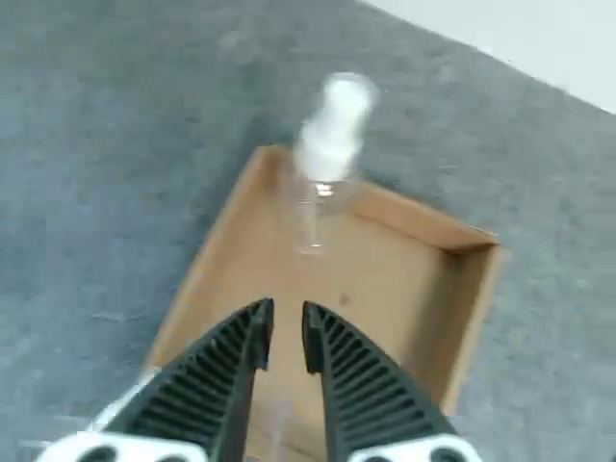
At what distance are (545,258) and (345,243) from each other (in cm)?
13.1

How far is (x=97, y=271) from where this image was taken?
270 mm

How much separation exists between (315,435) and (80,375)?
14.1 centimetres

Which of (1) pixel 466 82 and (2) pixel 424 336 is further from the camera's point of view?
(1) pixel 466 82

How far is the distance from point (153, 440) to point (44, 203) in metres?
0.259

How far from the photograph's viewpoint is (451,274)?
0.274m

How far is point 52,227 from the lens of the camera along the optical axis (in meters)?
0.276

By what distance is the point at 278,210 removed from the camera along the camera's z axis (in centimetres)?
28.4

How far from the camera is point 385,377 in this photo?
3.81 inches

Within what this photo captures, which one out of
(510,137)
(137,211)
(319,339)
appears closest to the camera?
(319,339)

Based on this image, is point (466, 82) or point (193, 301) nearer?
point (193, 301)

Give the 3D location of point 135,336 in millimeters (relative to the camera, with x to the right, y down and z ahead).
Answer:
(-110, 63, 262)

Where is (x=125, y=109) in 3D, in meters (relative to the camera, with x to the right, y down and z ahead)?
(-0.133, -0.084, 0.299)

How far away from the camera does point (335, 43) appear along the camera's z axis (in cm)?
31.9

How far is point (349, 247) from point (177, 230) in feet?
0.365

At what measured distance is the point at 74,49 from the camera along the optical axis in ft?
1.013

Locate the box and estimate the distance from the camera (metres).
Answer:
(206, 269), 0.252 metres

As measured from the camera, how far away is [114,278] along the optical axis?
0.884 feet
